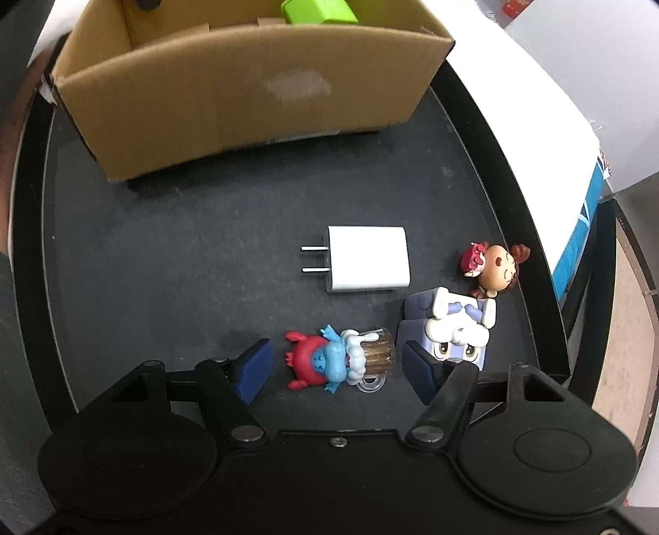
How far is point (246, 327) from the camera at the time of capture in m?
0.17

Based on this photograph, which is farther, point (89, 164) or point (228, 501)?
point (89, 164)

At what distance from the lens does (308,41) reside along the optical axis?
0.342 ft

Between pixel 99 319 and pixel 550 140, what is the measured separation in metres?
0.47

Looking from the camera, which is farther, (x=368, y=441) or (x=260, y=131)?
(x=260, y=131)

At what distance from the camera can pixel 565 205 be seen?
0.27 m

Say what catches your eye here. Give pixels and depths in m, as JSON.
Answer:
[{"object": "small doll", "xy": [496, 270], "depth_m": 0.191}, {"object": "white charger", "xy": [369, 259], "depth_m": 0.178}, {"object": "black tray", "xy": [173, 255], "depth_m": 0.169}, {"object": "pale blue-and-white block-shaped toy", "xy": [449, 329], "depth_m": 0.160}, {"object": "open cardboard box", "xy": [247, 99], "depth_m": 0.124}]

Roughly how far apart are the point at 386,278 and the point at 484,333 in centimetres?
6.8

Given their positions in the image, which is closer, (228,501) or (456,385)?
(228,501)

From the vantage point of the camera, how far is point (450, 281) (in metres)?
0.21

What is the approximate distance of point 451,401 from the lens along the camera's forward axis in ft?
0.23

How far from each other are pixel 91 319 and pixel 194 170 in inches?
4.73

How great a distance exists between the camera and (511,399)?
6.5cm

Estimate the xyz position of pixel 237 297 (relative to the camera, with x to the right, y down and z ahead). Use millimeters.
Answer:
(-59, 14, 175)

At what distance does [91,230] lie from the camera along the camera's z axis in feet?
0.51

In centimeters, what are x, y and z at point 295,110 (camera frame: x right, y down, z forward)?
(-2.2, -8.5, 14.5)

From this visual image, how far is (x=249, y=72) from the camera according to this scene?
0.11 meters

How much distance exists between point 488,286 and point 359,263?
0.10 metres
